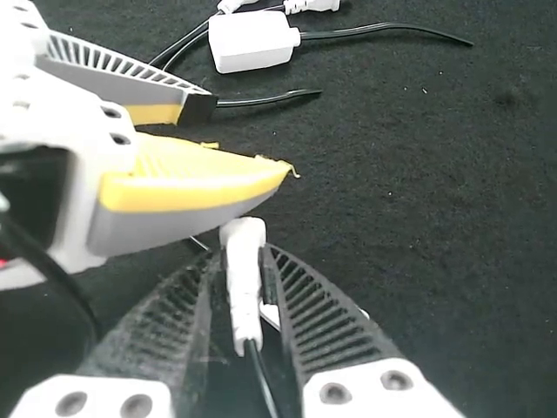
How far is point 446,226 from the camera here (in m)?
0.231

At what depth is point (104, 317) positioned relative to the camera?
0.636ft

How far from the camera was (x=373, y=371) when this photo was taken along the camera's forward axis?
7.8 centimetres

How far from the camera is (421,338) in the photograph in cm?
20.7

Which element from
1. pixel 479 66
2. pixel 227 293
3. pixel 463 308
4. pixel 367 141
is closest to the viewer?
pixel 227 293

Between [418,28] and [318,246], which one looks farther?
[418,28]

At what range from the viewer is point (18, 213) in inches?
3.19

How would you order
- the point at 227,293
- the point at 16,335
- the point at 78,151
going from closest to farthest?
the point at 78,151
the point at 227,293
the point at 16,335

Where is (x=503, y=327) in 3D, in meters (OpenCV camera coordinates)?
(0.124, 0.067, 0.213)

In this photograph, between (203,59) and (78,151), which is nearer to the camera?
(78,151)

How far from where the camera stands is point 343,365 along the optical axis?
0.269 ft

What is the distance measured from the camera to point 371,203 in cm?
23.1

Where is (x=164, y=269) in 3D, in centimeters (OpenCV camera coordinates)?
(-5.7, 3.4, 20.5)

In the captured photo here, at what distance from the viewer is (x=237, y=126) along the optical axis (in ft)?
0.783

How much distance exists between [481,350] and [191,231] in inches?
7.15

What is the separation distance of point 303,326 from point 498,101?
246mm

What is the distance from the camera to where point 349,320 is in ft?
0.310

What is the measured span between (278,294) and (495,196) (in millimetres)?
192

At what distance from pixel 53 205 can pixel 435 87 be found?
25.1 cm

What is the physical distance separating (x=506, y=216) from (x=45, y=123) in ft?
0.801

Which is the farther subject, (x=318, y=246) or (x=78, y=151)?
(x=318, y=246)

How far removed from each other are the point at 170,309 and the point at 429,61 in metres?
0.253

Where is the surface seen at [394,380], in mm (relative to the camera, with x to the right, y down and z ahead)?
(24, 35, 79)
